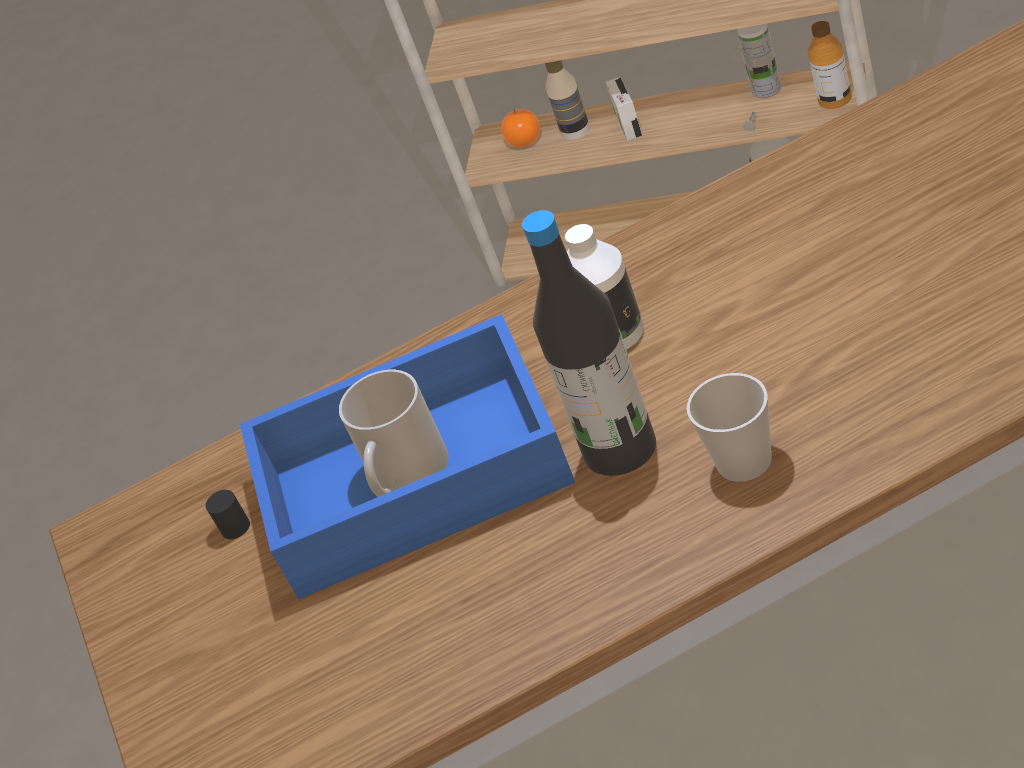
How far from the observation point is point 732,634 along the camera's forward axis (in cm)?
259.5

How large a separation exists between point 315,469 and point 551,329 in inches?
14.93

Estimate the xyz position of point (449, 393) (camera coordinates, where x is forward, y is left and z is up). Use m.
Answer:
(1.900, 0.067, -0.010)

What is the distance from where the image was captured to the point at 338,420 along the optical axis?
1.88 metres

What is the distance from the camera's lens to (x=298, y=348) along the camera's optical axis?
3.37 m

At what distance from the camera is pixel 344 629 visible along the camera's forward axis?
1.72 m

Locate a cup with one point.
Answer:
(727, 412)

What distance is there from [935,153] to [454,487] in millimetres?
683

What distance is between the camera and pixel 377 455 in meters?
1.78

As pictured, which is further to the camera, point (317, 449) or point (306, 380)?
point (306, 380)

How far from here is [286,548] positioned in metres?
1.72

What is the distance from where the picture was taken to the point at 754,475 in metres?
1.70

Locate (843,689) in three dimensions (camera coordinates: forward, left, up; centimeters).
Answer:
(247.2, -46.4, -42.7)

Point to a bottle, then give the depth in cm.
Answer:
[587,358], 165.1 cm

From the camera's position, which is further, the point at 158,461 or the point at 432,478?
the point at 158,461

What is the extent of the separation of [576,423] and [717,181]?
458 millimetres

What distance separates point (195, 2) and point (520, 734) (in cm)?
257.3

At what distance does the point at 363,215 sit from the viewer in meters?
3.63

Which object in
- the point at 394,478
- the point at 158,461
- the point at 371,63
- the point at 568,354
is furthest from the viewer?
the point at 371,63
